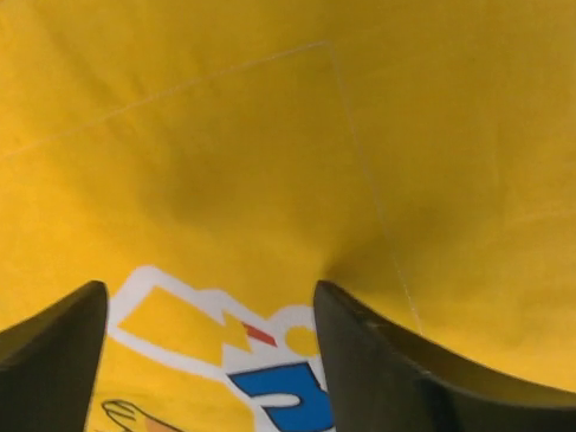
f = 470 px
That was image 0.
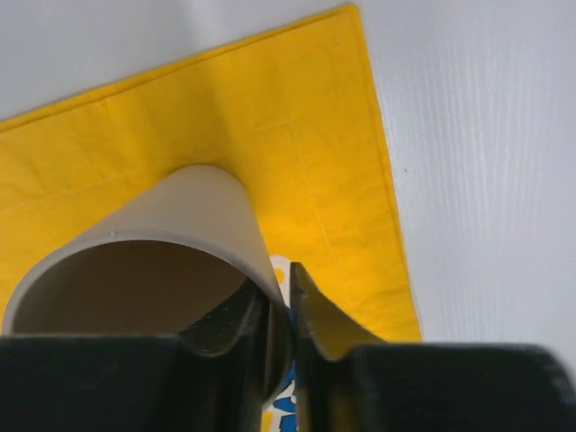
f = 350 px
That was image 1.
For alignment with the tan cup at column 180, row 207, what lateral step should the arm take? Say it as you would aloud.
thirty-four millimetres to the left

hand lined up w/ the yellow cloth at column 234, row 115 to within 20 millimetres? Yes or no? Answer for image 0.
no

